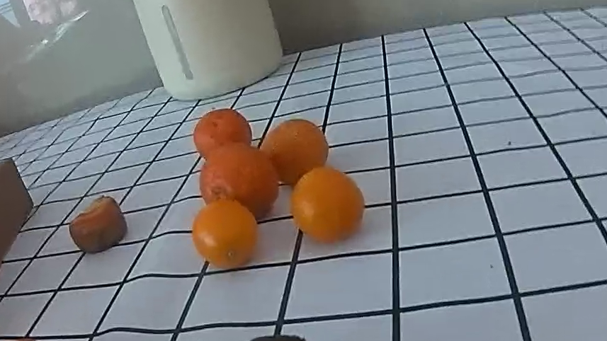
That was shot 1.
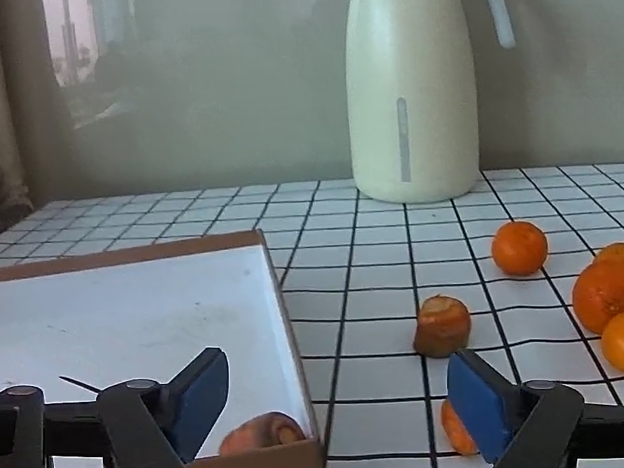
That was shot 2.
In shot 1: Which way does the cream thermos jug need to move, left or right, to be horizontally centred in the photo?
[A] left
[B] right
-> B
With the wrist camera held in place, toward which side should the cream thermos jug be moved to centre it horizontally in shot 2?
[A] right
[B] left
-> B
